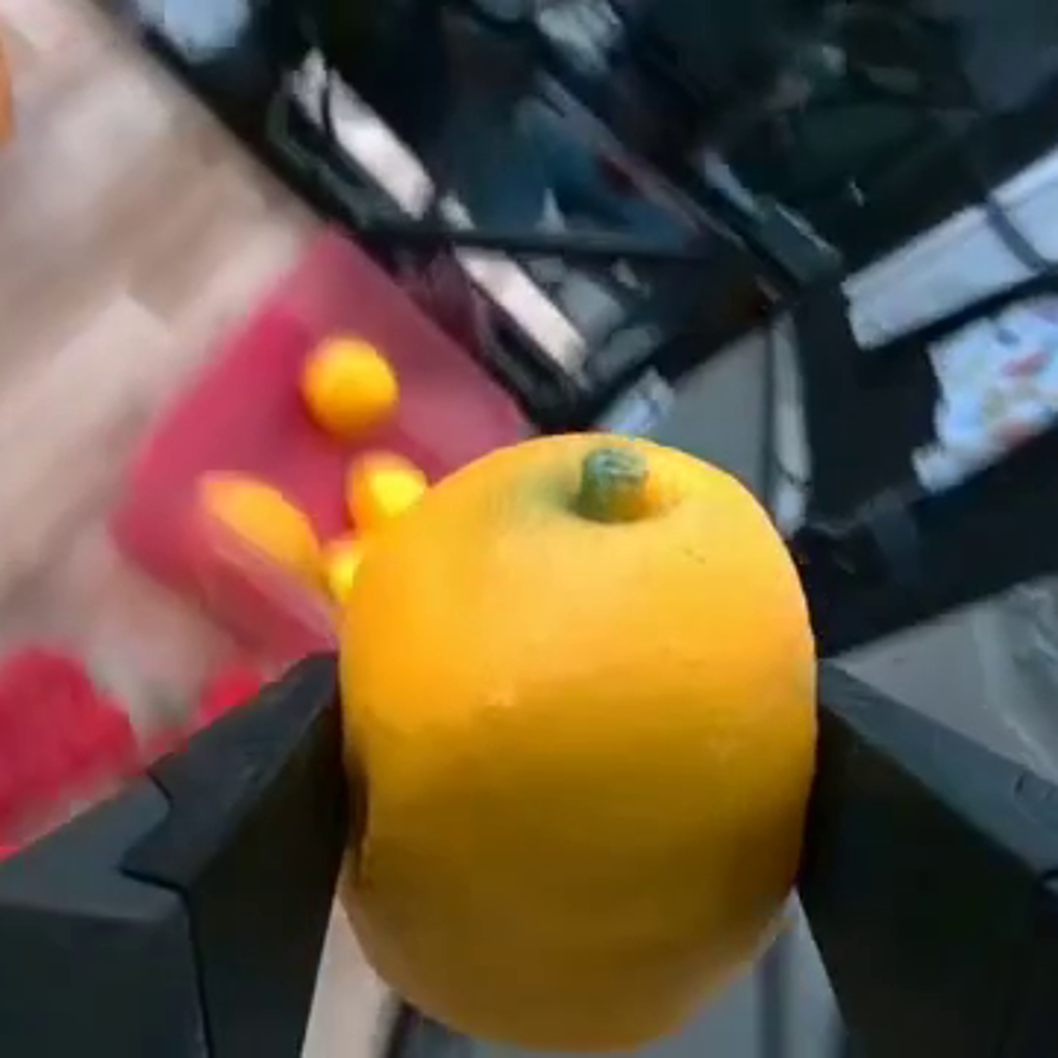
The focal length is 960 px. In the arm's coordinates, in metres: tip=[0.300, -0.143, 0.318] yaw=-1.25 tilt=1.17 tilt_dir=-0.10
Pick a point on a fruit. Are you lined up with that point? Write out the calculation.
Fruit: at (577, 730)
Going straight down, the gripper lands at: (564, 703)
Error right in the image ≈ -0.020 m
Error up in the image ≈ -0.016 m
Image right, in the arm's axes = (cos(yaw), sin(yaw)) = (cos(-1.25), sin(-1.25)) = (0.315, -0.949)
Image up, in the arm's axes = (-sin(yaw), cos(yaw)) = (0.949, 0.315)
Move = error right × image right + error up × image up = -0.020 × (0.315, -0.949) + (-0.016) × (0.949, 0.315) = (-0.021, 0.014) m
Goal = tip + move = (0.300, -0.143) + (-0.021, 0.014) = (0.279, -0.129) m
Distance to move = √((-0.021)² + 0.014²) = 0.025 m
Lined up (within 0.02 m)? 0.025 ≥ 0.02, so no
